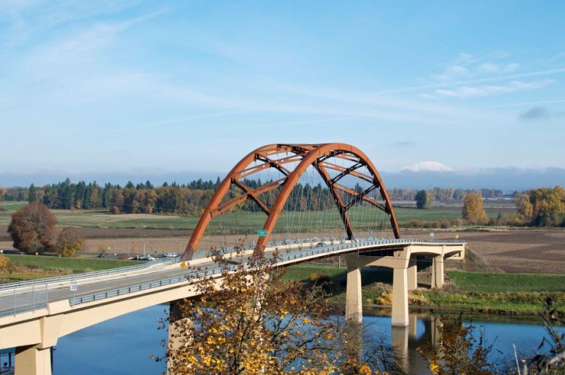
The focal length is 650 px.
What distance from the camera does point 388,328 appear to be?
4666 centimetres

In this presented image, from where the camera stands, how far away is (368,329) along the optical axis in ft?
139

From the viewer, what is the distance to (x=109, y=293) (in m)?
23.6

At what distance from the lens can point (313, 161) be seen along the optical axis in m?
44.6

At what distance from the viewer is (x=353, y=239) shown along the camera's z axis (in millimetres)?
54613

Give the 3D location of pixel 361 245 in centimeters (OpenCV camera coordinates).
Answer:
(591, 436, 4864)

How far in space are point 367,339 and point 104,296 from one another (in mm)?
17903

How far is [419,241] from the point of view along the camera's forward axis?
5802 centimetres

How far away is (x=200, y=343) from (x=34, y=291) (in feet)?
30.1

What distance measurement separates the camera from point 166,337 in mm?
37690

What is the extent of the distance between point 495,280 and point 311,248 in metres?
23.4

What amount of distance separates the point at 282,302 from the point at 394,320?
115 feet

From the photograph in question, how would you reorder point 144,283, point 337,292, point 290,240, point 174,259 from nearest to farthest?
point 144,283, point 174,259, point 290,240, point 337,292

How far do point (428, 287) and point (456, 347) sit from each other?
44.4 metres

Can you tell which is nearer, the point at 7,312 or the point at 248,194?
the point at 7,312

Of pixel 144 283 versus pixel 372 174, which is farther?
pixel 372 174

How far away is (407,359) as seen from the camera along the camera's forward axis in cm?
3611

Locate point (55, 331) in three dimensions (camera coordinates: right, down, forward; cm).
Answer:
(-731, 464, 2105)

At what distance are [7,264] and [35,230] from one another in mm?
9281

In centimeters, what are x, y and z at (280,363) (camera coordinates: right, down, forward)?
(-5, 406, 1493)

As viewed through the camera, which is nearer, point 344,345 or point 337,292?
point 344,345

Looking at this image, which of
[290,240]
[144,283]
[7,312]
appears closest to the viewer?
[7,312]

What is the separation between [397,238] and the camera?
2377 inches
